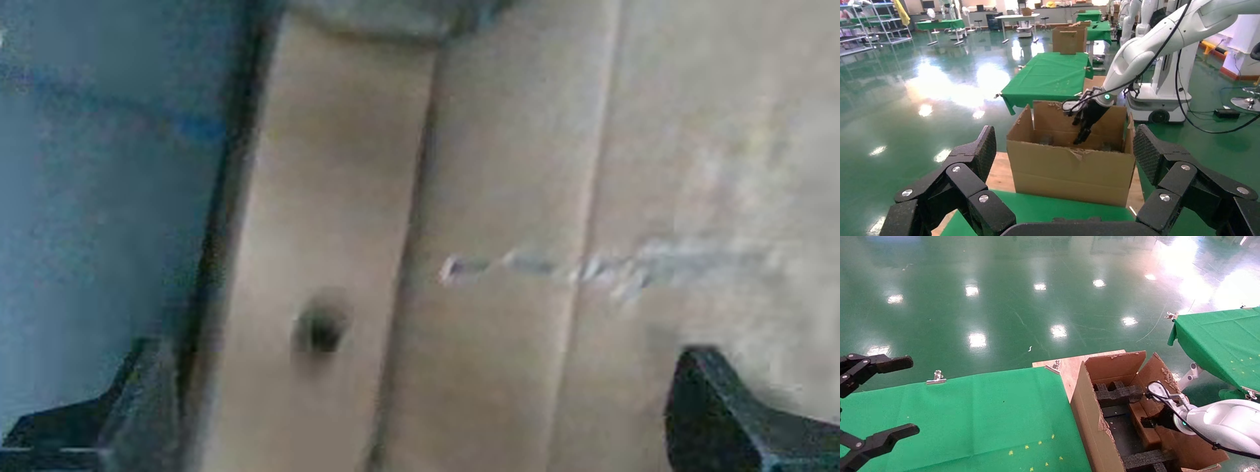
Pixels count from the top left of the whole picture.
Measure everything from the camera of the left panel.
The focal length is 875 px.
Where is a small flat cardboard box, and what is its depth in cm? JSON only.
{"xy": [304, 419], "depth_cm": 27.0}
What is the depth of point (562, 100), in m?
0.210
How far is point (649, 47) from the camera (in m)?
0.186
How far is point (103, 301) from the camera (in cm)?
27.5
